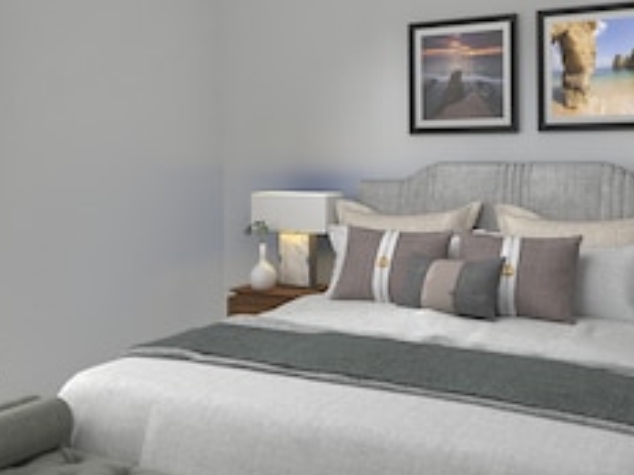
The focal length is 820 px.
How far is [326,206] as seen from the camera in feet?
14.4

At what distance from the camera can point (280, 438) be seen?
2.28 metres

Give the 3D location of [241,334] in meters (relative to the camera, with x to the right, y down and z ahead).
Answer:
(-0.27, 0.34, 3.01)

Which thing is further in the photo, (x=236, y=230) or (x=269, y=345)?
(x=236, y=230)

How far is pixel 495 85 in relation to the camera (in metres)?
4.17

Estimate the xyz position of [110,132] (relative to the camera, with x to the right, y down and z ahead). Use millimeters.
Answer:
(-1088, -568, 4315)

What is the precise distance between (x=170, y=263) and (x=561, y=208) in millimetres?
2220

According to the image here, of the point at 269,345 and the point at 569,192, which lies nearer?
the point at 269,345

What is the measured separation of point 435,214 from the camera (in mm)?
4104

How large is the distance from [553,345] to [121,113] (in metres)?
2.61

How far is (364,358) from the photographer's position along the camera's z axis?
8.73ft

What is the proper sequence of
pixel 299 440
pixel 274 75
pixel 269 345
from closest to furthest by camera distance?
1. pixel 299 440
2. pixel 269 345
3. pixel 274 75

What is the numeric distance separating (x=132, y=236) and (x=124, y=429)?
2.12 metres

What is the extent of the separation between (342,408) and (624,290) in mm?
1522

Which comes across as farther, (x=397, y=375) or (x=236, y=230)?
(x=236, y=230)

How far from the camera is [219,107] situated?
16.7 ft

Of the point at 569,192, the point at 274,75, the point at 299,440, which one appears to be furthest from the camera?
the point at 274,75

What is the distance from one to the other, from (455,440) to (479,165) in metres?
2.29

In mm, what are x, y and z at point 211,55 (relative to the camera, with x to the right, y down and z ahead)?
(-650, -1138, 4990)

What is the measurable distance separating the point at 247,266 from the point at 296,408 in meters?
2.82

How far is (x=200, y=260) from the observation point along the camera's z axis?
5.01 metres

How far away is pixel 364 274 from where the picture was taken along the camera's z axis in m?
3.65

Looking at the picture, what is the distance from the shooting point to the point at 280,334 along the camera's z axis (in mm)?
3006
